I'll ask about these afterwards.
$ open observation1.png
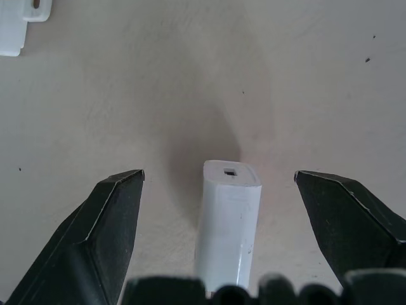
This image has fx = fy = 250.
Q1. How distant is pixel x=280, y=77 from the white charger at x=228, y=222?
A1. 7.2 cm

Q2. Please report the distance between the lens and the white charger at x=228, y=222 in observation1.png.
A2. 9.3 cm

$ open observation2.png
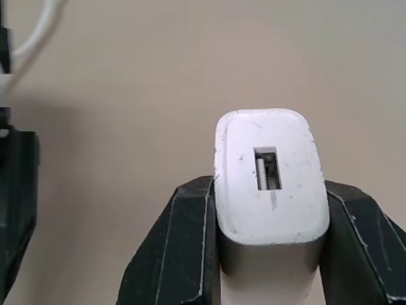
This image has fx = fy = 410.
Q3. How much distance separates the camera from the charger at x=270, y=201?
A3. 7.8 cm

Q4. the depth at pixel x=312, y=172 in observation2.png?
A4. 8.1 cm

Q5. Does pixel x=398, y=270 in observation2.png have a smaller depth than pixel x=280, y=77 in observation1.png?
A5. yes

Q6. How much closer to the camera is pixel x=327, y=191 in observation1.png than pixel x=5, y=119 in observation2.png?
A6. 7.1 cm

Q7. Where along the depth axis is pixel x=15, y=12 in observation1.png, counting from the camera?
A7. 10.7 cm

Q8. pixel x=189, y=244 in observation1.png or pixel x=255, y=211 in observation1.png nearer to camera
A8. pixel x=255, y=211 in observation1.png

